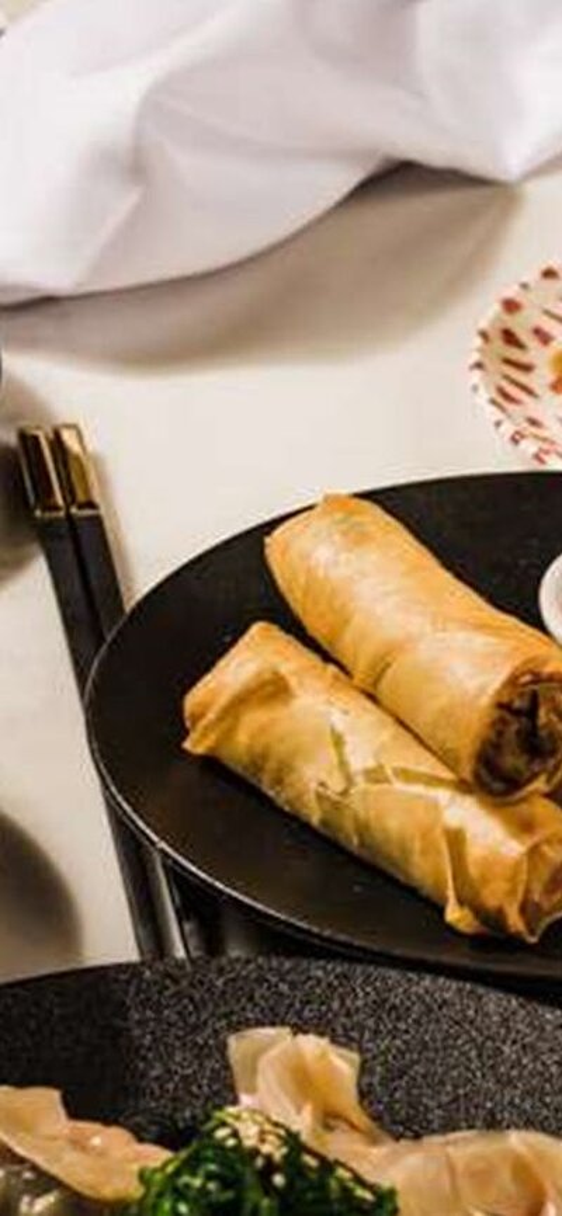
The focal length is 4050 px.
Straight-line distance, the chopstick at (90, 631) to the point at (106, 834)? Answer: 75 millimetres
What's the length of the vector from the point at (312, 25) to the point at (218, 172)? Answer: 60 millimetres
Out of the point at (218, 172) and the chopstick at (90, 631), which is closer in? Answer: the chopstick at (90, 631)
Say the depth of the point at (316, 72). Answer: 1219 millimetres
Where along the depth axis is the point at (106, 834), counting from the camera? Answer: 928 millimetres
